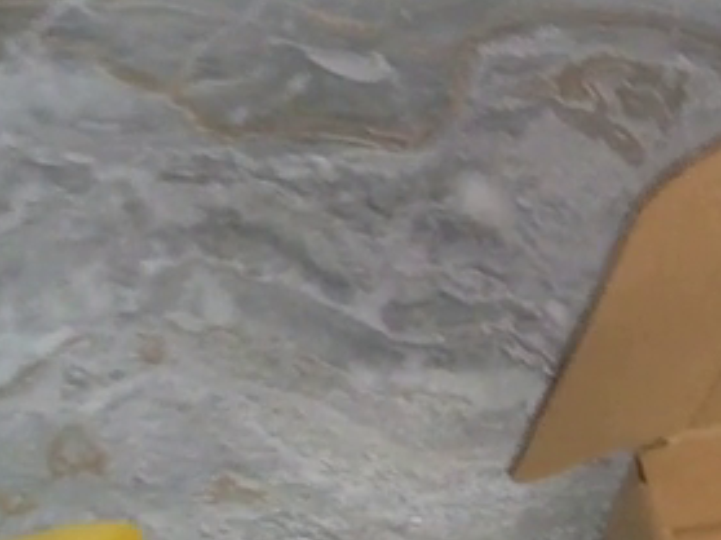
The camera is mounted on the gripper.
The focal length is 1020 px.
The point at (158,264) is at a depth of 0.32 metres.
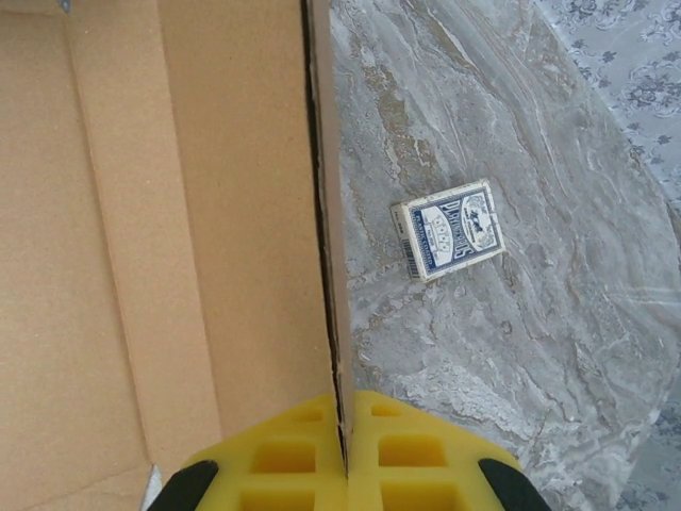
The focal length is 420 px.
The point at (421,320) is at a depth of 0.35 metres.
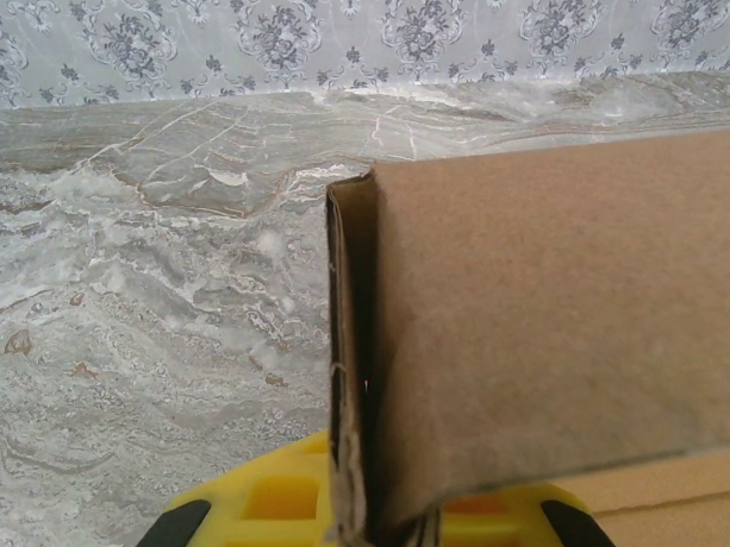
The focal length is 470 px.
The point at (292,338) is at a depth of 0.24 metres.
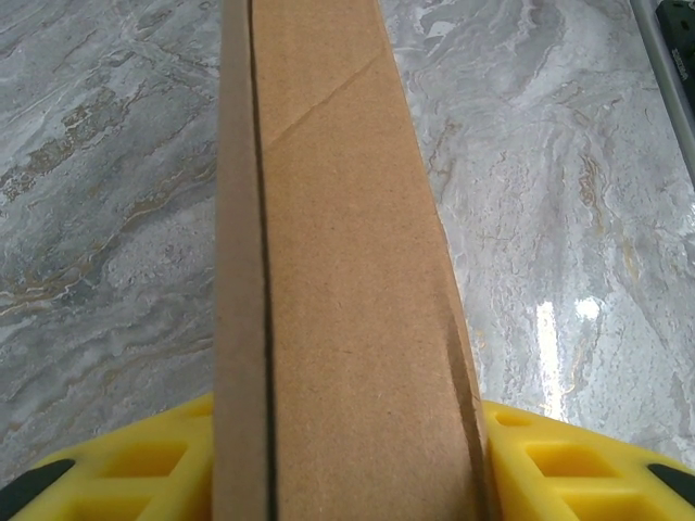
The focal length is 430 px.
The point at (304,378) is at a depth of 0.07 metres.
